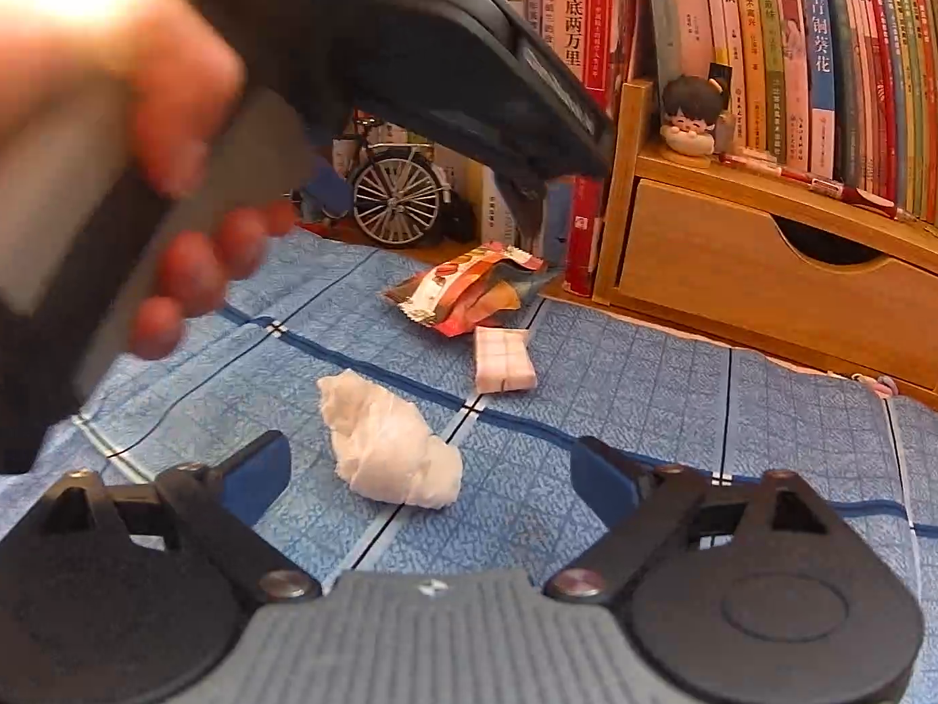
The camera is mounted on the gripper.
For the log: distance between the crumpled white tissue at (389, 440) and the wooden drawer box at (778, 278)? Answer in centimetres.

22.3 centimeters.

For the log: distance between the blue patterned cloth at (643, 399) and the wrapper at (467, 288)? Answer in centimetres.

10.2 centimeters.

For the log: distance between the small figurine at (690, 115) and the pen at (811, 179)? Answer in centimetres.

8.8 centimeters.

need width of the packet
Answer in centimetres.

2.6 centimeters.

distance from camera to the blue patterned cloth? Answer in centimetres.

21.6 centimeters.

